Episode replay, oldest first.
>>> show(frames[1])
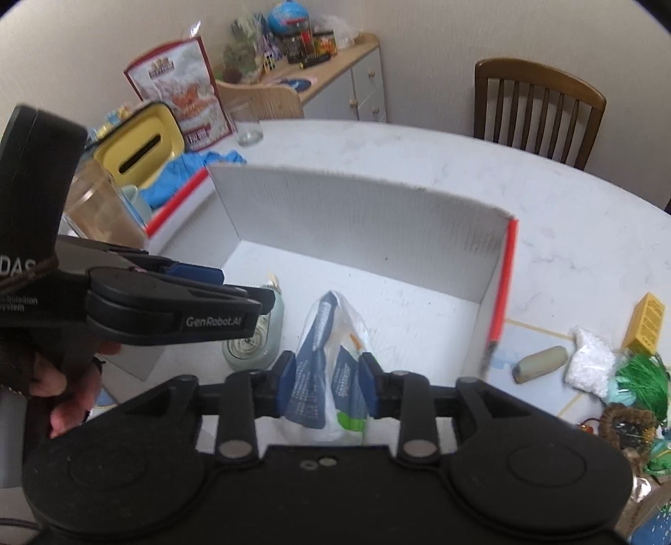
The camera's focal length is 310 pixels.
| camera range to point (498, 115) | 80cm |
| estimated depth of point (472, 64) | 75cm |
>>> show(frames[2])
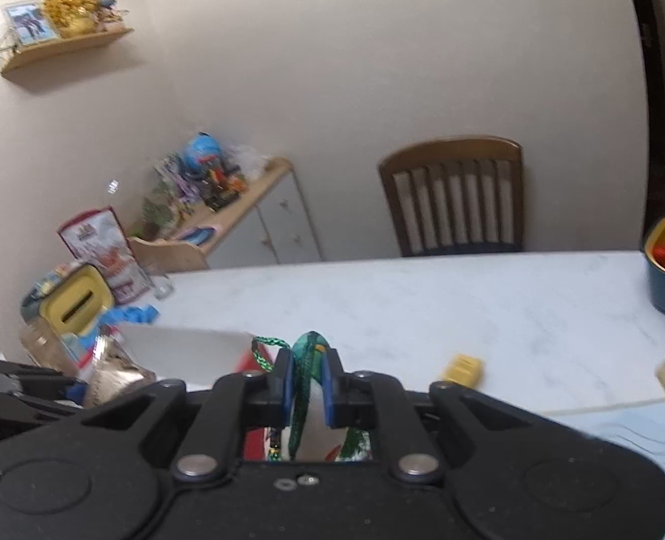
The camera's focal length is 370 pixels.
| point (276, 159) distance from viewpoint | 129cm |
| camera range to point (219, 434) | 6cm |
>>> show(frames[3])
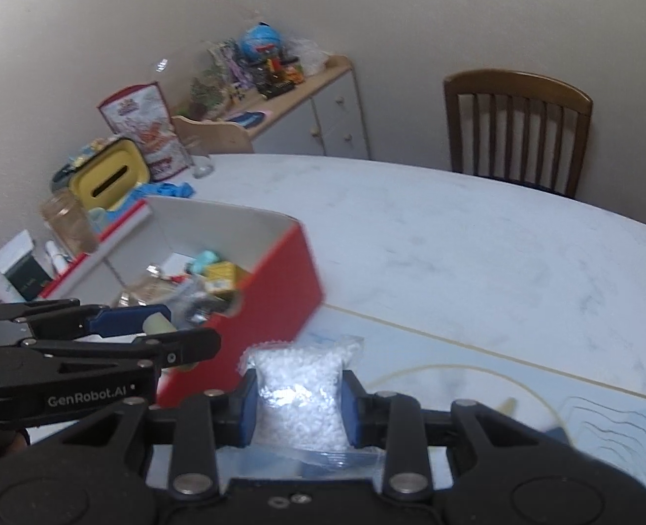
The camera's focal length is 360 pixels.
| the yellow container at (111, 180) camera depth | 66cm |
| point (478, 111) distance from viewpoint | 98cm |
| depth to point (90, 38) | 66cm |
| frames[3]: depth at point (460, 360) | 32cm |
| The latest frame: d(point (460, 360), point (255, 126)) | 69cm |
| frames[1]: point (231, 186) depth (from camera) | 28cm |
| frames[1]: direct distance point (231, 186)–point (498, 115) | 95cm |
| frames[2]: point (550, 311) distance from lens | 44cm |
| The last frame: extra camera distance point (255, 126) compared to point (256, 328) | 49cm |
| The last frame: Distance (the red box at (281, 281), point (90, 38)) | 87cm |
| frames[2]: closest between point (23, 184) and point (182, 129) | point (23, 184) |
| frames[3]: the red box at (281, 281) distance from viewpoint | 33cm |
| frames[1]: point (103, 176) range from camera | 21cm |
